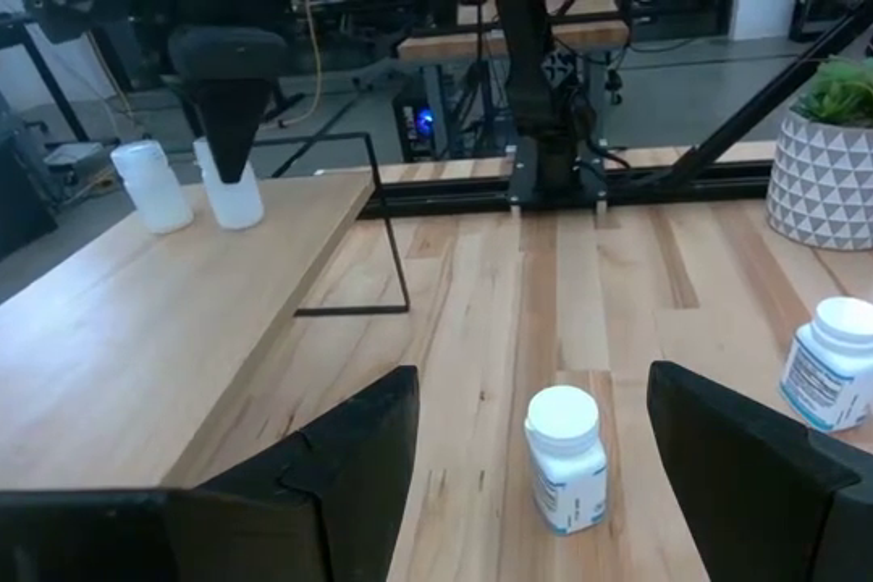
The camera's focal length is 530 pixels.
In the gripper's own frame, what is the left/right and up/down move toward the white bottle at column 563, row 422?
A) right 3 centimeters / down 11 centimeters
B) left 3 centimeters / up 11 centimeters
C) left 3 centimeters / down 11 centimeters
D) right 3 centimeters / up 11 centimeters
A
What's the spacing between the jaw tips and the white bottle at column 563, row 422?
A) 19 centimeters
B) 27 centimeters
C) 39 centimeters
A
